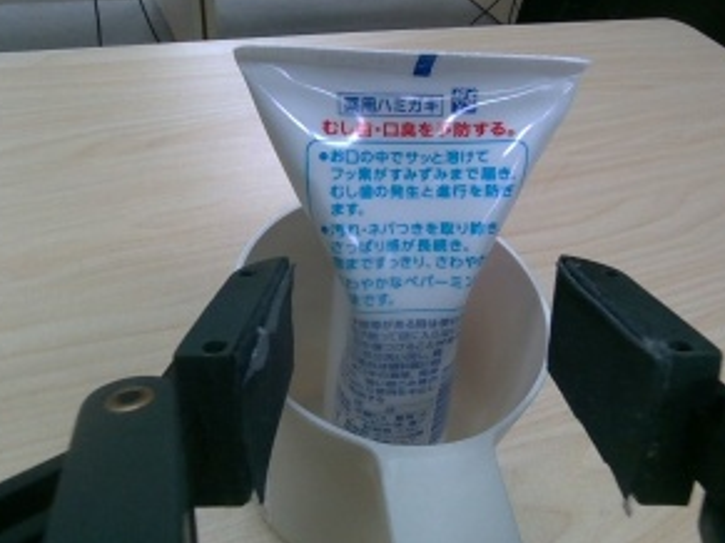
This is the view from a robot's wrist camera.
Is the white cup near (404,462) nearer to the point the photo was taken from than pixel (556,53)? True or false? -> true
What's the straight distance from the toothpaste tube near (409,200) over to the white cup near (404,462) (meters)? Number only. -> 0.048
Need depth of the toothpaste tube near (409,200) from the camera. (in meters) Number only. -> 0.092
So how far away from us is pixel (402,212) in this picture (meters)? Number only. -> 0.092
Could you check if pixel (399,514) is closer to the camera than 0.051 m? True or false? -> false
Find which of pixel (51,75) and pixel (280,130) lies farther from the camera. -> pixel (51,75)
